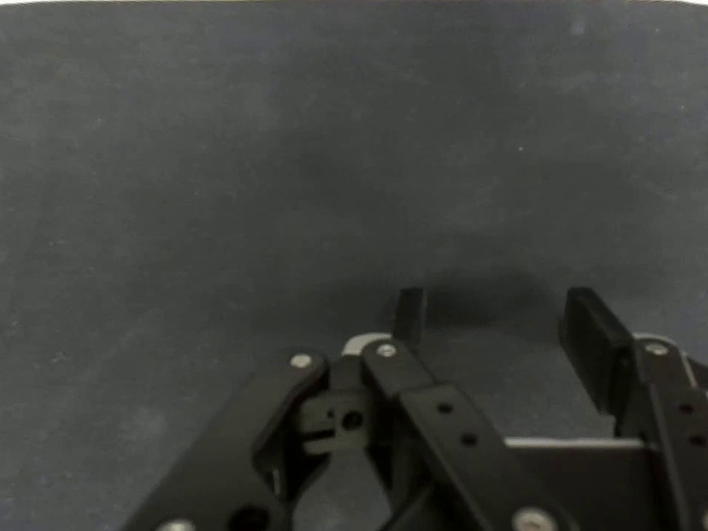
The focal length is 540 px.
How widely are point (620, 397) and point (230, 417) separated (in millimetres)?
92

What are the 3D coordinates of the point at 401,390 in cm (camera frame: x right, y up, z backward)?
(0.9, -2.5, -10.6)

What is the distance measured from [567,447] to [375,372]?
1.65 inches

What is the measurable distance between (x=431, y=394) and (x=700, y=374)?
0.224ft

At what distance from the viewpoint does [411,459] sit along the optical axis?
10.0 centimetres

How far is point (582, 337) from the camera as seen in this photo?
149 millimetres

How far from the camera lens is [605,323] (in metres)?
0.136

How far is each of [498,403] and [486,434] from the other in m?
0.108

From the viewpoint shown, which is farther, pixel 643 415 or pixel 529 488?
pixel 643 415

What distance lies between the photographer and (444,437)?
8.7 cm

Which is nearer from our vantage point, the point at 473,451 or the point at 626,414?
the point at 473,451

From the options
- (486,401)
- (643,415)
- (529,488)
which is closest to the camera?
(529,488)

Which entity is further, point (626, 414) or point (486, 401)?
point (486, 401)

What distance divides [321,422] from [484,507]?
48 millimetres

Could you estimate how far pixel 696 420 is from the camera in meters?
0.088

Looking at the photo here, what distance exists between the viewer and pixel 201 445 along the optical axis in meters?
0.095

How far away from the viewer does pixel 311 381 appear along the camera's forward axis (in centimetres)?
11.2

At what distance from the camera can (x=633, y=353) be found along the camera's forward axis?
0.120 meters

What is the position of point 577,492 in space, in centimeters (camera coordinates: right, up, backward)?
(3.5, -3.6, -8.2)

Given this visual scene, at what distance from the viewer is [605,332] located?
0.434ft

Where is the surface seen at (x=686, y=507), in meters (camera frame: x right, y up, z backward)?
(0.045, -0.032, -0.069)

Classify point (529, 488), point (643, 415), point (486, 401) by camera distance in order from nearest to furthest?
point (529, 488), point (643, 415), point (486, 401)
